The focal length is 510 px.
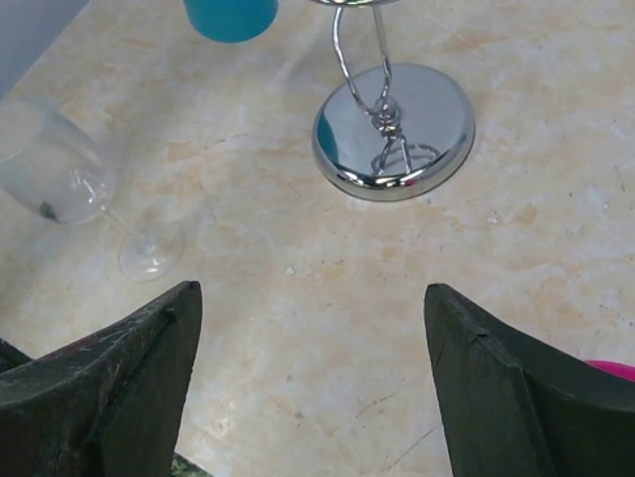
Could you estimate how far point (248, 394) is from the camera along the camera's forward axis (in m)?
0.39

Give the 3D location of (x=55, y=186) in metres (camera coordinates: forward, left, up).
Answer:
(0.347, 0.178, 0.036)

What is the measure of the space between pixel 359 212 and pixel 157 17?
432 millimetres

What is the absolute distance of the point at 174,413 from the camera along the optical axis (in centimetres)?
12.3

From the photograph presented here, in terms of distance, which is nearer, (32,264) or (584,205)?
(584,205)

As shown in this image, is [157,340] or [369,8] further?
[369,8]

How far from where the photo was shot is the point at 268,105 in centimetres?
53.5

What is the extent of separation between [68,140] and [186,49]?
32.0 centimetres

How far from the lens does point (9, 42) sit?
726mm

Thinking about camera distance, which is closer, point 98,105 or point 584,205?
point 584,205

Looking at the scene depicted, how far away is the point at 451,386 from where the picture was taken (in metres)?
0.12

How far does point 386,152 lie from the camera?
43.5 centimetres

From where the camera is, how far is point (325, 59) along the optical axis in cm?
54.4

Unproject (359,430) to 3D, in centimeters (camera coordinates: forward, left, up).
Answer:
(35.8, -3.0, -13.4)

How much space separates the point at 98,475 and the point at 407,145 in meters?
0.39

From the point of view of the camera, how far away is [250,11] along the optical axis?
0.40 m

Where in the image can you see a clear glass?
(46, 165)

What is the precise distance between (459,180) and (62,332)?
38.0cm
